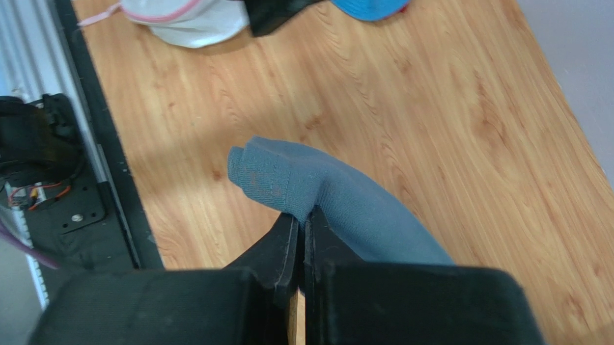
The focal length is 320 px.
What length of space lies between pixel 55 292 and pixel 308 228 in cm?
49.2

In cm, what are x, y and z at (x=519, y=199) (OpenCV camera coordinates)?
(34.3, 4.4, 51.2)

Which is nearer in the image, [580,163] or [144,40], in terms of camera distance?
[144,40]

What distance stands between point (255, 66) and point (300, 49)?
7.9 cm

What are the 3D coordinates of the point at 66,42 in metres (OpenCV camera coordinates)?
(-0.376, -0.203, 0.482)

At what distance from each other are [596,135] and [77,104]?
82.0 centimetres

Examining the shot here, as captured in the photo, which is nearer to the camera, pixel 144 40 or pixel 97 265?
pixel 97 265

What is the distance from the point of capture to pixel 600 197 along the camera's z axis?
52.4 cm

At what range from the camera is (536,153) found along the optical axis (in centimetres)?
52.5

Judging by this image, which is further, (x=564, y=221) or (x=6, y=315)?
(x=564, y=221)

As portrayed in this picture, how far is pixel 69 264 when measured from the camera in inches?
17.10

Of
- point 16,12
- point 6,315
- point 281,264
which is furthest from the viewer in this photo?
point 16,12

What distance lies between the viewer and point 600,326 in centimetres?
49.6

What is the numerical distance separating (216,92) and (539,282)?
0.58 meters

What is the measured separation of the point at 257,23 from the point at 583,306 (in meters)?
0.63

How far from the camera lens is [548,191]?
51.8 centimetres

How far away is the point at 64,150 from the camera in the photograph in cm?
41.4

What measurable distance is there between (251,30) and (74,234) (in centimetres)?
41.0

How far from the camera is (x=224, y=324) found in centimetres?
3.1

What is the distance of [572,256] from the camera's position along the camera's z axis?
507mm

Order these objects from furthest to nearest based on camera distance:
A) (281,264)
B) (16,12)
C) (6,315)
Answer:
(16,12)
(6,315)
(281,264)

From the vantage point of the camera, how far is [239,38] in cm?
50.5

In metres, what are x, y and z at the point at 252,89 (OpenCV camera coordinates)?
(-0.086, -0.131, 0.496)
